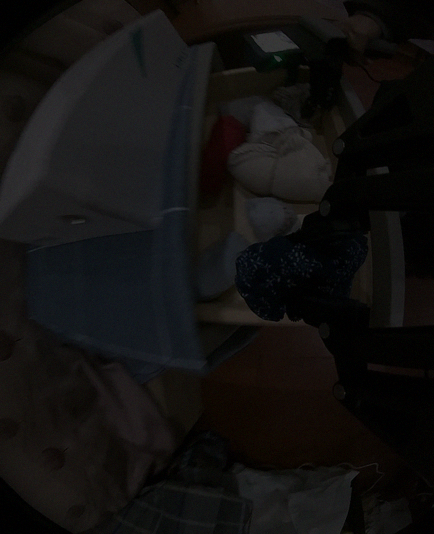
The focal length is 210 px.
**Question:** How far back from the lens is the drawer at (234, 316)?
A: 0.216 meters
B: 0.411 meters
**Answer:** A

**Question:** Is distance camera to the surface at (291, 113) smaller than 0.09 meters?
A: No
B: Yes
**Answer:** A

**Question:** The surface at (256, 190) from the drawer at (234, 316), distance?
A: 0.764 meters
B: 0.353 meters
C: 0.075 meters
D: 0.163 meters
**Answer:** D

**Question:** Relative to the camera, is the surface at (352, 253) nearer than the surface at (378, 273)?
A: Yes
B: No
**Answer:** A

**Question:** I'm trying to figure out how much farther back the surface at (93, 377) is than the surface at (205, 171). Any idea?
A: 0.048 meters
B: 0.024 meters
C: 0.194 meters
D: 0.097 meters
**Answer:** D

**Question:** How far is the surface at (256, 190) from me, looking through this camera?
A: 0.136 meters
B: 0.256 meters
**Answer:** B

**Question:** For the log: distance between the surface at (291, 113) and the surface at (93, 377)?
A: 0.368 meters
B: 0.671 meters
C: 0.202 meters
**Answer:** B

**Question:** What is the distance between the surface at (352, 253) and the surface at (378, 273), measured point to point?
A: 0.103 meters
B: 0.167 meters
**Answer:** A

